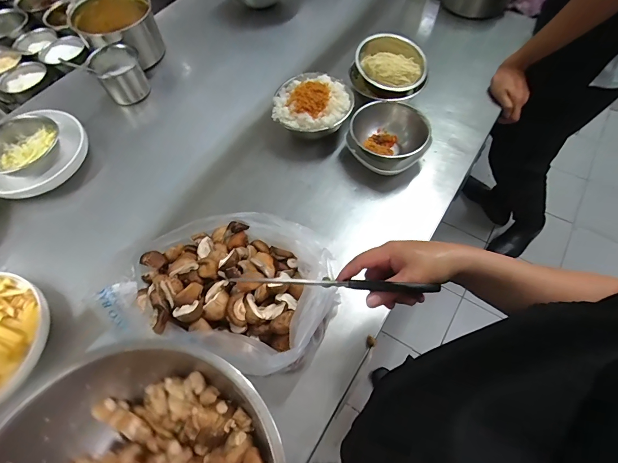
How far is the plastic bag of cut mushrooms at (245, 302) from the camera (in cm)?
54.3
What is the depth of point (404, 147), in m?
0.648
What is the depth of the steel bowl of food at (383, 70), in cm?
72.2
